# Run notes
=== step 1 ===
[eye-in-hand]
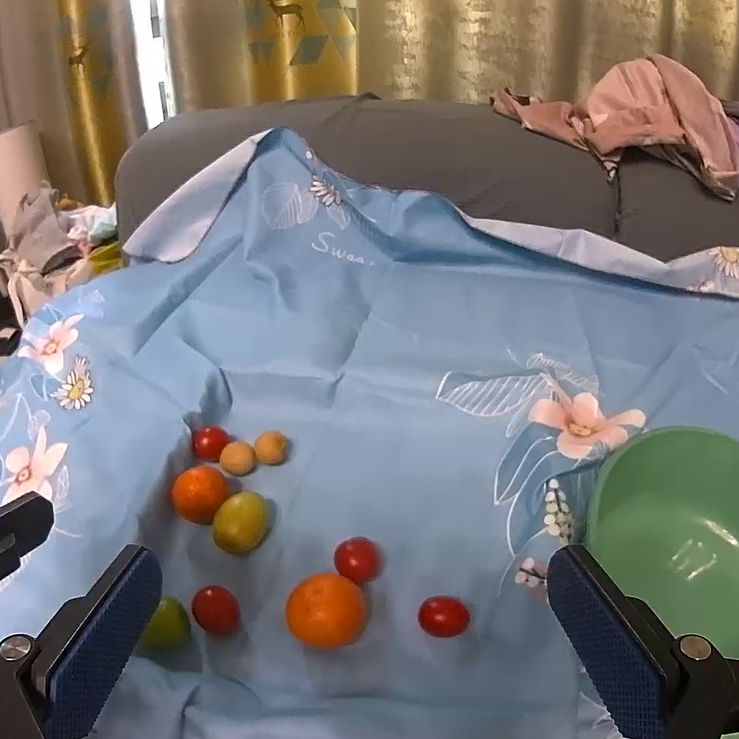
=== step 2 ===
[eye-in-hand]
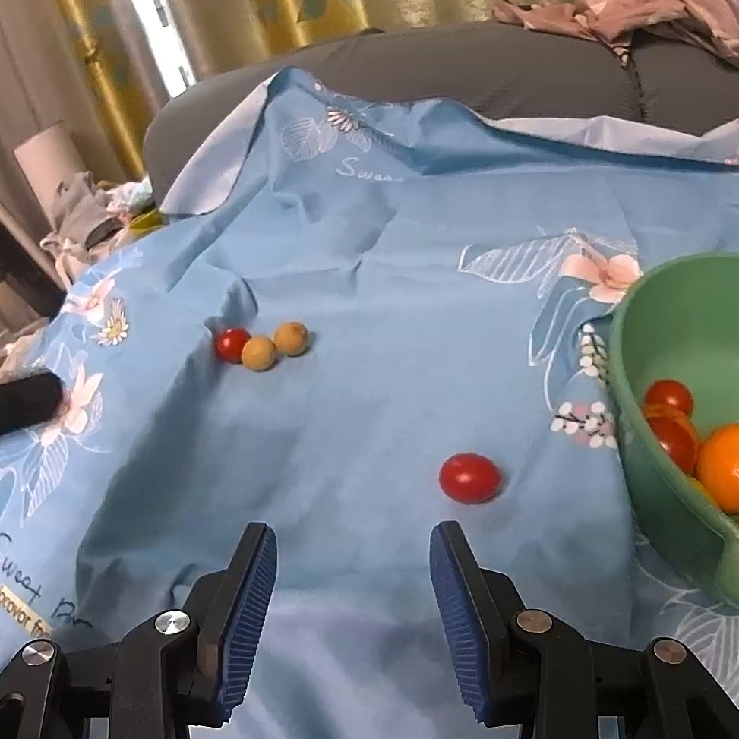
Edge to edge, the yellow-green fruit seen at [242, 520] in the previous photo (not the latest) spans 37 mm.
